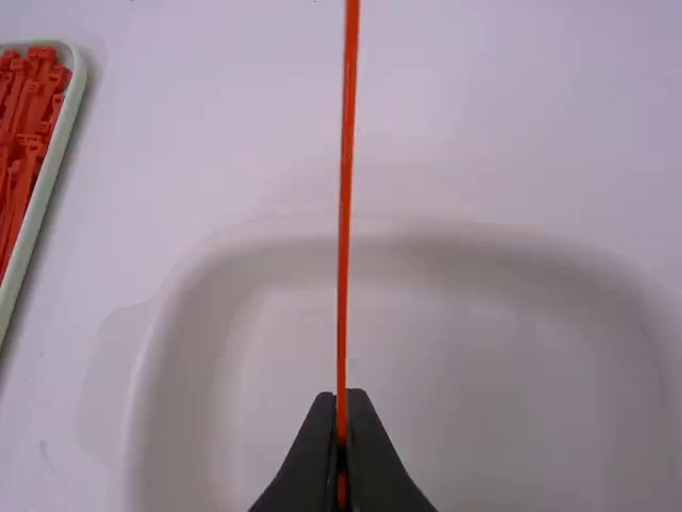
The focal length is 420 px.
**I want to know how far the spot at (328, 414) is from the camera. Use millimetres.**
79mm

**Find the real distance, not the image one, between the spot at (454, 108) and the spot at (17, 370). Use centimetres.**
27.0cm

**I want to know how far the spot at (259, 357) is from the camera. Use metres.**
0.193m

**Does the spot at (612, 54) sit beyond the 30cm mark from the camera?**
Nope

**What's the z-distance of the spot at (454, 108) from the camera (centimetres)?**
20.6cm

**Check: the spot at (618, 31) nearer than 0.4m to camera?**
Yep

